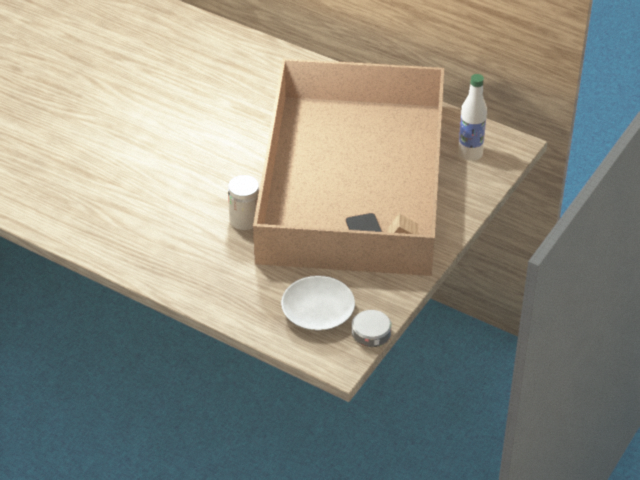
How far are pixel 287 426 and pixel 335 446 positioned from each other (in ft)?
0.486

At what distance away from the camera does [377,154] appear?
3828 millimetres

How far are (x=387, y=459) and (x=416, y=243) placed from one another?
3.184 ft

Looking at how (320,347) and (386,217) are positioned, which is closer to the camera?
(320,347)

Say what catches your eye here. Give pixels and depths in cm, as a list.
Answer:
- bottle (473,121): 373.2 cm
- can (371,328): 337.7 cm

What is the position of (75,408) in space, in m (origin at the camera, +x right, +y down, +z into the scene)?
(-0.677, 0.467, 4.370)

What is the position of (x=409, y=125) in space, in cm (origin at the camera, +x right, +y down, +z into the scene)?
(22.2, -28.3, 390.6)

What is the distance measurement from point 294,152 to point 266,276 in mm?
421

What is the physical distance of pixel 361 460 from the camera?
4.244m

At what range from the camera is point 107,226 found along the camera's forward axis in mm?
3650

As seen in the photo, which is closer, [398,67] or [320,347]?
[320,347]

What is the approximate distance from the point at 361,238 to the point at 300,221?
0.761 feet

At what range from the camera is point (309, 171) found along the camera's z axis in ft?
12.412

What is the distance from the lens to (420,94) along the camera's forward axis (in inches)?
155.01

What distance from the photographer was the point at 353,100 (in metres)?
3.970

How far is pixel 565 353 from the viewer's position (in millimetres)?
3178

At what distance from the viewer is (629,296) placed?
352.5 centimetres

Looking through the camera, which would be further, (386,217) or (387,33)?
(387,33)
